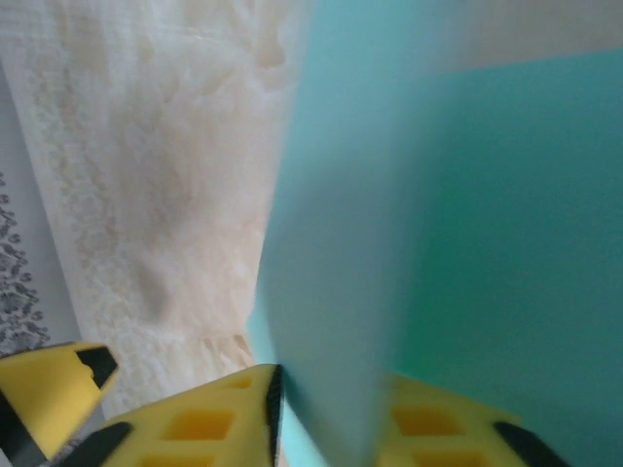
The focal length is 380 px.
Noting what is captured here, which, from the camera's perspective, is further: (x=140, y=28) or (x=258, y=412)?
(x=140, y=28)

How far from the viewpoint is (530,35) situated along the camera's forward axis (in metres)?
0.063

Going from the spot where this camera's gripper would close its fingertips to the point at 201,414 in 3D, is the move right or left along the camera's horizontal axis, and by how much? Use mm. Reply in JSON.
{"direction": "left", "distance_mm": 21}

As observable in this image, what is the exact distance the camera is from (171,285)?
218mm

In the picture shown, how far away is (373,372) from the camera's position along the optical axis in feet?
0.275

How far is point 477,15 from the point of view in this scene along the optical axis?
69mm

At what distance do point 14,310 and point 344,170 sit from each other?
638 mm

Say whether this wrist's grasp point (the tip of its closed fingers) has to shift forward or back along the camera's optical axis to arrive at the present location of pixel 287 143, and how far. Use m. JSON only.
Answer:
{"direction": "forward", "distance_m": 0.022}

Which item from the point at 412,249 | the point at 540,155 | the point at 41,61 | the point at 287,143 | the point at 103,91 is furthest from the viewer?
the point at 41,61

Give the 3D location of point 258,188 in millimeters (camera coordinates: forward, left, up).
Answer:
(132, 18, 17)

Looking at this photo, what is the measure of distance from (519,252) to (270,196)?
0.259 feet

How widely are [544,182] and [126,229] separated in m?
0.257

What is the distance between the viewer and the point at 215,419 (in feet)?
0.227

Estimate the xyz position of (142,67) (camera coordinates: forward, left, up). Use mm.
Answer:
(182, 81, 81)

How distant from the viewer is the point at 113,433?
61 millimetres

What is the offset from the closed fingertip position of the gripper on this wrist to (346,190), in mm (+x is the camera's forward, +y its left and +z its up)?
(1, -8, 47)

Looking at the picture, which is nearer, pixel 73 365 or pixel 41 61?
pixel 73 365

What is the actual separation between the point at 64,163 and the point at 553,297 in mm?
419

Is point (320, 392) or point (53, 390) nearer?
point (320, 392)

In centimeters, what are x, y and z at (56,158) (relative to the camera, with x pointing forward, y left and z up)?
(39.5, 26.5, 8.3)

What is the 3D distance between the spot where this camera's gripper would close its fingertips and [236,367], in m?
0.096

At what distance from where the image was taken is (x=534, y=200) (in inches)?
2.69

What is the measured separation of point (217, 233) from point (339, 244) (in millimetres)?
83

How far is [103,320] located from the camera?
398mm

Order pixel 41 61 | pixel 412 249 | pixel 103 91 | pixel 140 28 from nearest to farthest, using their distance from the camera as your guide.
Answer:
pixel 412 249 < pixel 140 28 < pixel 103 91 < pixel 41 61

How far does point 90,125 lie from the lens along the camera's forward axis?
0.273m

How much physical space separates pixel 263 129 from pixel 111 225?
0.709ft
